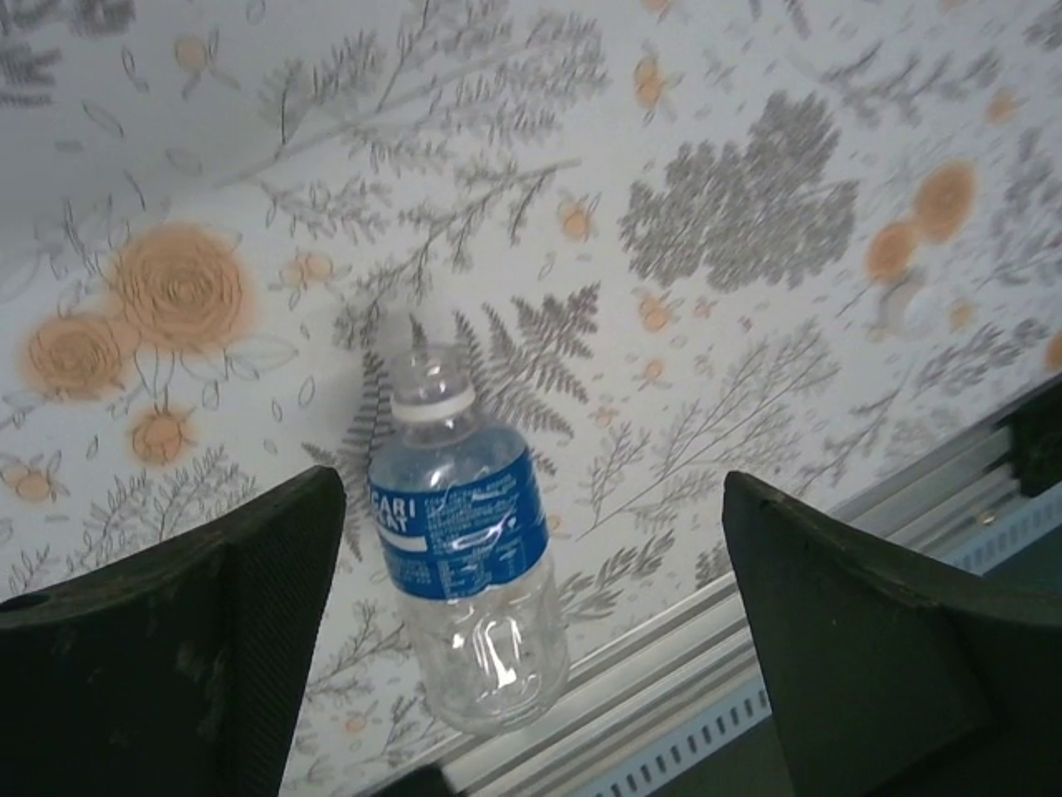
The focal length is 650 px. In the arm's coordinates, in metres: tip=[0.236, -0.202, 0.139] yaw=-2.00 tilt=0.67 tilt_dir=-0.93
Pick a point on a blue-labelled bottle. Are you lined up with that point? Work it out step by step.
Blue-labelled bottle: at (458, 513)
Where the gripper would land, going straight down: (438, 379)
Offset right in the image ≈ 0.001 m
Offset up in the image ≈ -0.043 m
Image right, in the arm's axes = (cos(yaw), sin(yaw)) = (cos(-2.00), sin(-2.00)) = (-0.416, -0.909)
Image up, in the arm's axes = (-sin(yaw), cos(yaw)) = (0.909, -0.416)
Move = offset right × image right + offset up × image up = 0.001 × (-0.416, -0.909) + (-0.043) × (0.909, -0.416) = (-0.040, 0.017) m
Target = tip + move = (0.236, -0.202) + (-0.040, 0.017) = (0.196, -0.185) m
Distance to move = √((-0.040)² + 0.017²) = 0.043 m
Lined up (within 0.02 m)? 0.043 ≥ 0.02, so no
